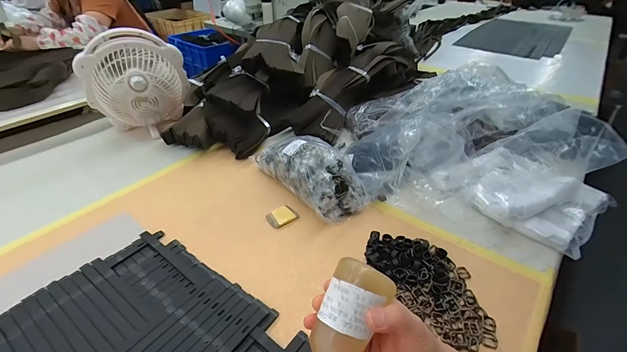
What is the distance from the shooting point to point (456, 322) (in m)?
0.455

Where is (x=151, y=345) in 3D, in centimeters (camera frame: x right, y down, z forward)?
(-22.1, 23.2, 42.2)

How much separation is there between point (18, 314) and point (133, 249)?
0.168 meters

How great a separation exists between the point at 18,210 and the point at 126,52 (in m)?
0.455

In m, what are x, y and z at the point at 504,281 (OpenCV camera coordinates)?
(0.314, 0.174, 0.508)

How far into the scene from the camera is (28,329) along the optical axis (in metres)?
0.443

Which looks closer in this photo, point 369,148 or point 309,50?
point 369,148

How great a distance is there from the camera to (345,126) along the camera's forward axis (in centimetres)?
93.9

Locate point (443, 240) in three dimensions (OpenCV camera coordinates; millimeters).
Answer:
(241, 119, 571)

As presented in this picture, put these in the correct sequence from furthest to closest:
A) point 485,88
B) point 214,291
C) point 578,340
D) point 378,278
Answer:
point 578,340 > point 485,88 > point 214,291 > point 378,278

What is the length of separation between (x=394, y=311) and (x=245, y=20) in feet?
7.484

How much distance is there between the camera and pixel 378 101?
0.961m

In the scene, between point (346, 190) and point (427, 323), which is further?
point (346, 190)

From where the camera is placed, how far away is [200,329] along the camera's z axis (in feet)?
1.440

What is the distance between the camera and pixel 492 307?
47.3cm

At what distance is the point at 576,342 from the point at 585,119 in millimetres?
749

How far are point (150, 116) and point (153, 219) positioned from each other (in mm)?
356

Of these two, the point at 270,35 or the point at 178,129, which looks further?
the point at 270,35

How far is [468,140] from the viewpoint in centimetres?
67.9

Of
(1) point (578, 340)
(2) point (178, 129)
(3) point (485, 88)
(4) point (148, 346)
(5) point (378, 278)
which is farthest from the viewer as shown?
(1) point (578, 340)

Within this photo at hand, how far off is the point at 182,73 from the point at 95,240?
1.754 ft

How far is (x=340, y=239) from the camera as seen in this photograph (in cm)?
58.6

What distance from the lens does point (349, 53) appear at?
42.36 inches
